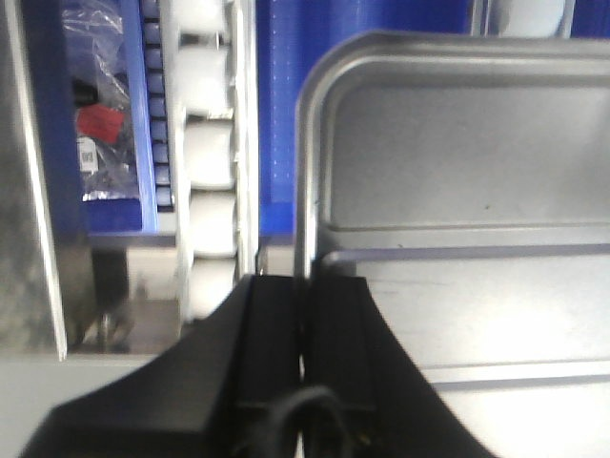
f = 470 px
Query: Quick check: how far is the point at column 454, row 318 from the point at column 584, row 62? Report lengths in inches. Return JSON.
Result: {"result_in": 2.9}
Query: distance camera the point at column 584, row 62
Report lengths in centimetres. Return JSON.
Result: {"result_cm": 11.1}
